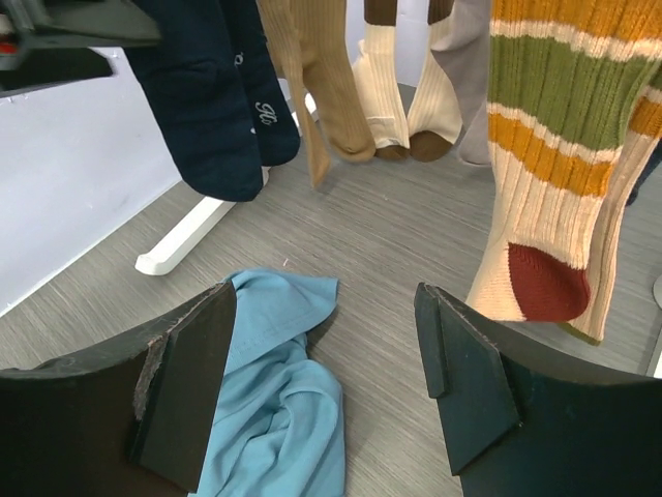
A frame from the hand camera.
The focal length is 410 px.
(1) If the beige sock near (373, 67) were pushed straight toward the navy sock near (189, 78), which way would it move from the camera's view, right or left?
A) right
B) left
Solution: B
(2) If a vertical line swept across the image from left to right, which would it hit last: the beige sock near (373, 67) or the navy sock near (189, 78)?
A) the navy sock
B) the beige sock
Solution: B
